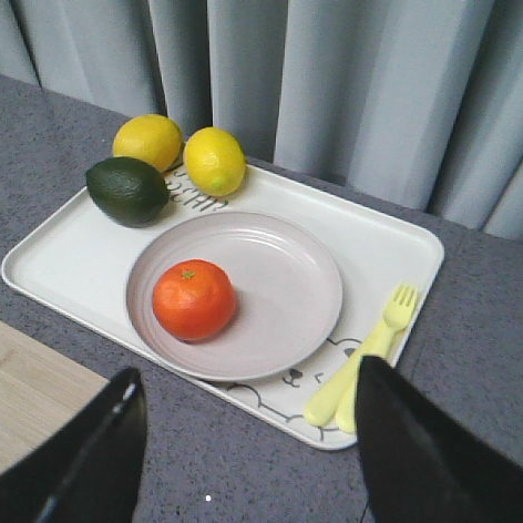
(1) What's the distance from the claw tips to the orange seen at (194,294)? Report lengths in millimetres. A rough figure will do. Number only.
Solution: 336
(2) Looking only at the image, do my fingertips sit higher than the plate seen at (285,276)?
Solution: no
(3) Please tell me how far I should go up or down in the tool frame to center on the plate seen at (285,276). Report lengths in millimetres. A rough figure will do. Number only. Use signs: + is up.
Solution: -140
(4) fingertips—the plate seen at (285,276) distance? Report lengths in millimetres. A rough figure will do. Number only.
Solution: 425
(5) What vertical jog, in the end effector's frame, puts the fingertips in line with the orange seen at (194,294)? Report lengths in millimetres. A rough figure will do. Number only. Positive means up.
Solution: -118
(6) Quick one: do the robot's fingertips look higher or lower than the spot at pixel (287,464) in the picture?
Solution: higher
